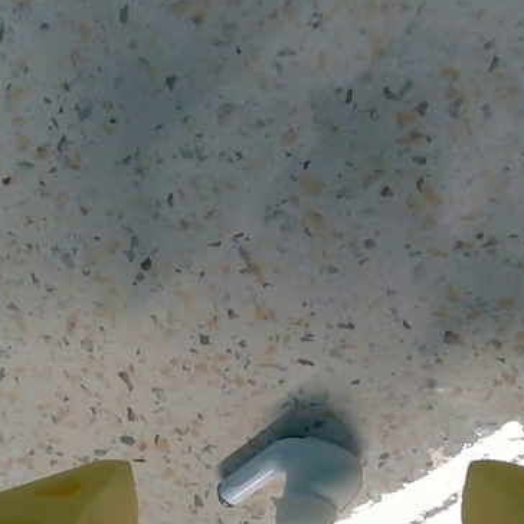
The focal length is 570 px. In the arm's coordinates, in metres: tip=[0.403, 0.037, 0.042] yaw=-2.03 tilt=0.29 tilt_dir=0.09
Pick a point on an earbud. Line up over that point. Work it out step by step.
Earbud: pixel (321, 471)
Going straight down, the gripper lands at: (318, 408)
Error right in the image ≈ 0.001 m
Error up in the image ≈ -0.012 m
Image right, in the arm's axes = (cos(yaw), sin(yaw)) = (cos(-2.03), sin(-2.03)) = (-0.443, -0.896)
Image up, in the arm's axes = (-sin(yaw), cos(yaw)) = (0.896, -0.443)
Move = error right × image right + error up × image up = 0.001 × (-0.443, -0.896) + (-0.012) × (0.896, -0.443) = (-0.011, 0.004) m
Target = tip + move = (0.403, 0.037) + (-0.011, 0.004) = (0.392, 0.041) m
Length of the move = √((-0.011)² + 0.004²) = 0.012 m
Lined up to begin with (within 0.02 m)? 0.012 < 0.02, so yes
